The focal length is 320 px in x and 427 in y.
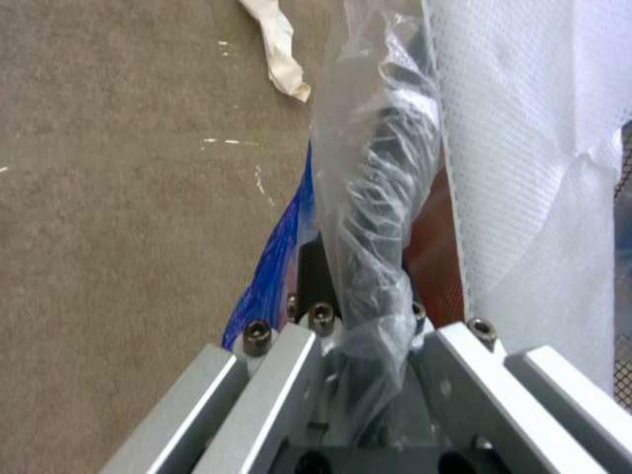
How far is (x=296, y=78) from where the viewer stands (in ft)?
1.979

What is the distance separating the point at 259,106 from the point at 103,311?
0.349 metres

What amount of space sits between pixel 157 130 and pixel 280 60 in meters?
0.251

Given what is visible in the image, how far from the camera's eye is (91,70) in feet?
1.551

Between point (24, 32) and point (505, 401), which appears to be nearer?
point (505, 401)

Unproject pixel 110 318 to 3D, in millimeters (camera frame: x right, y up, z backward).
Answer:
(-241, -72, -374)

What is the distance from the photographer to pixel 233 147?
526mm

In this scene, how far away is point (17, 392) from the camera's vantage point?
0.319m

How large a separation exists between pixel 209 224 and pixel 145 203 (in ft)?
0.283

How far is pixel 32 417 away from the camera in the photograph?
31.7 cm

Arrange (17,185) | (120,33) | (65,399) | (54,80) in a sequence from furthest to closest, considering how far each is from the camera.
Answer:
(120,33) > (54,80) > (17,185) > (65,399)

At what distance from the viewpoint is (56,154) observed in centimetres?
41.0

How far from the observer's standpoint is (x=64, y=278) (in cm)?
36.7

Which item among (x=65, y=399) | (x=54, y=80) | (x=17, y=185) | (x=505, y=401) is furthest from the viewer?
(x=54, y=80)

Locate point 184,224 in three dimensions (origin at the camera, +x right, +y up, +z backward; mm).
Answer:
(-185, 12, -447)

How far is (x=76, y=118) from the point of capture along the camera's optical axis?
17.23 inches

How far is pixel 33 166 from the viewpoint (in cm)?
39.4

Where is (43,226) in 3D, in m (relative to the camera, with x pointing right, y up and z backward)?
(-0.323, 0.009, -0.376)

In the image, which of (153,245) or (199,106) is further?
(199,106)

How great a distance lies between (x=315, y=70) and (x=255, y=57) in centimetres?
13.4

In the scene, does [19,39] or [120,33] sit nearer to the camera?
[19,39]

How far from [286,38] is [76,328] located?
50.8cm

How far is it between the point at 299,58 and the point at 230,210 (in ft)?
1.087
